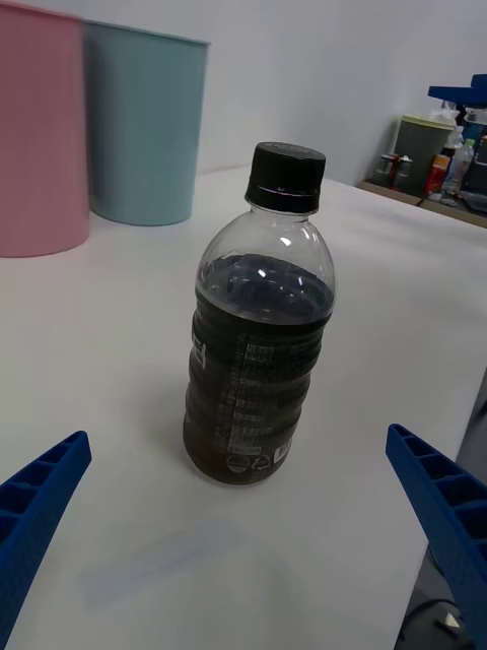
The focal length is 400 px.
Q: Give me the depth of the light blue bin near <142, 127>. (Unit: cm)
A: Estimated at 48.2 cm.
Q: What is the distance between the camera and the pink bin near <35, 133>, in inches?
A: Roughly 14.8 in from the viewpoint.
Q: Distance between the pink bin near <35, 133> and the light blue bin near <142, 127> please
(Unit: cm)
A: Around 14.3 cm, point to point.
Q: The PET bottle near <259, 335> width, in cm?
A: About 6.4 cm.
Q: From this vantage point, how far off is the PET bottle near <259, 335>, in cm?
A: Roughly 17.5 cm from the viewpoint.
